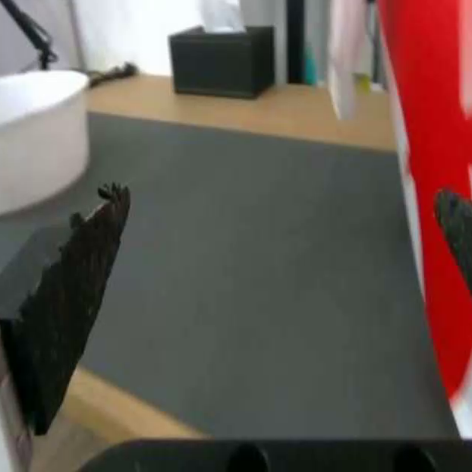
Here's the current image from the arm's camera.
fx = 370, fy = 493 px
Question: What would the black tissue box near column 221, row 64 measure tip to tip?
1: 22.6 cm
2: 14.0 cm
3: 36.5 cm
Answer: 1: 22.6 cm

